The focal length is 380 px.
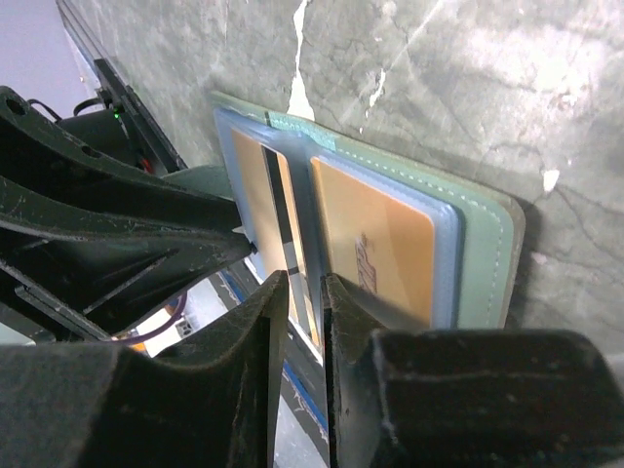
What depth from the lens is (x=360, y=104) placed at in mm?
108

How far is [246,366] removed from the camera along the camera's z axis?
0.07m

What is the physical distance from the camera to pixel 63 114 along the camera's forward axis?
1.982 feet

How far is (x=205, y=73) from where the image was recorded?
0.629 feet

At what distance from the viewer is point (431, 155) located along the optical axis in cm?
9.4

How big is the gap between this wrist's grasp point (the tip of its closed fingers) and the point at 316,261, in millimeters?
7

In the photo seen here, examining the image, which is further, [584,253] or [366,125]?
[366,125]

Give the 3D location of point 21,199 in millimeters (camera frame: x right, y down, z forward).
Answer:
(-111, -12, 141)

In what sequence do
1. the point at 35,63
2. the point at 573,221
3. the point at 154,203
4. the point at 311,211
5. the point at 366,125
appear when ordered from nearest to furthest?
the point at 573,221
the point at 366,125
the point at 311,211
the point at 154,203
the point at 35,63

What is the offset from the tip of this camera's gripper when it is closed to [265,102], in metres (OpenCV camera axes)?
(-0.018, -0.068, 0.003)

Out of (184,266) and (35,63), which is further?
(35,63)

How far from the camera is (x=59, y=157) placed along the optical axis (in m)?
0.17

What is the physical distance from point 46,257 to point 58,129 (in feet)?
0.20

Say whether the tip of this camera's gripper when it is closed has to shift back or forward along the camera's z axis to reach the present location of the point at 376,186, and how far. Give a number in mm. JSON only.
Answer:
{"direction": "back", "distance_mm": 49}

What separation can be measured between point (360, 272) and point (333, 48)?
68 mm

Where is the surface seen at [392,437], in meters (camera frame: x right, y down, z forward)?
(0.006, 0.016, 0.029)

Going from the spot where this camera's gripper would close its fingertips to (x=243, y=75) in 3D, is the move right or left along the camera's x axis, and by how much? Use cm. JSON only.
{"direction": "left", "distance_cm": 2.9}

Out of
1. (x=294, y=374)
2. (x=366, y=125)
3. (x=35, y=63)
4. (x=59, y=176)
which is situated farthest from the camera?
(x=35, y=63)

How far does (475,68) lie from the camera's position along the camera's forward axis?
76mm

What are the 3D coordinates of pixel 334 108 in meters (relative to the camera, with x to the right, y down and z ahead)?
(0.005, -0.038, 0.118)

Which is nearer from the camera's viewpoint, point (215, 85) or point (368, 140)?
point (368, 140)

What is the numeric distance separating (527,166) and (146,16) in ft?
0.81

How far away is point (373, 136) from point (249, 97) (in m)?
0.08

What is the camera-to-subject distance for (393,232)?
0.333 ft

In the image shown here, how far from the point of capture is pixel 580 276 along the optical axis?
0.246 ft

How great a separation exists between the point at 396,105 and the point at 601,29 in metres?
0.05

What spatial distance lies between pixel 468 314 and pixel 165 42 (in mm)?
223
